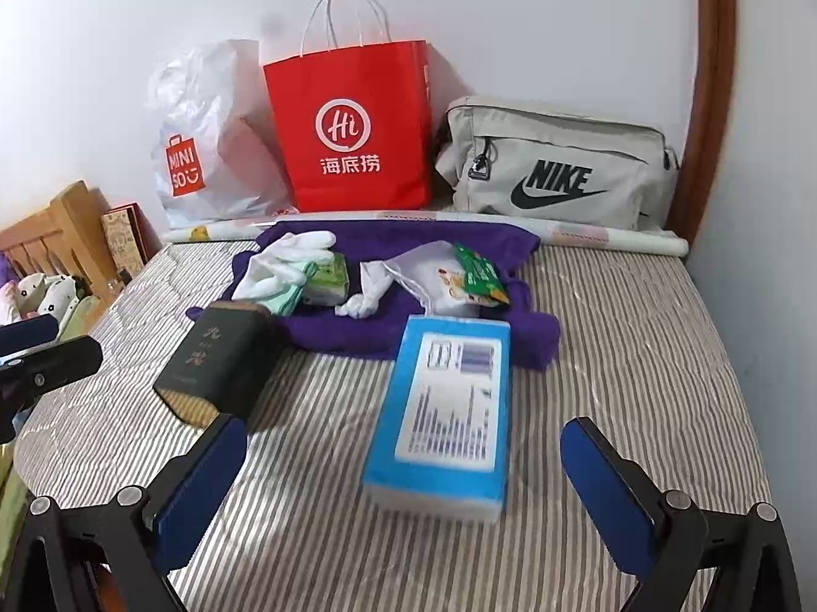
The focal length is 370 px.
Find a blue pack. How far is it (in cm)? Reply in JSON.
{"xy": [445, 411], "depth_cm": 24.7}
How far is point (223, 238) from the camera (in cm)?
57.2
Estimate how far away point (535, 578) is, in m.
0.20
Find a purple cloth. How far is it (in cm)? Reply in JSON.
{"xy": [396, 237], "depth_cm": 50.2}
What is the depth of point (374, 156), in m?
0.52
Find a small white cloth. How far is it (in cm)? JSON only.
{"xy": [370, 293], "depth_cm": 40.8}
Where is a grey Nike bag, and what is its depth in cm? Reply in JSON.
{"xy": [554, 167], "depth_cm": 45.0}
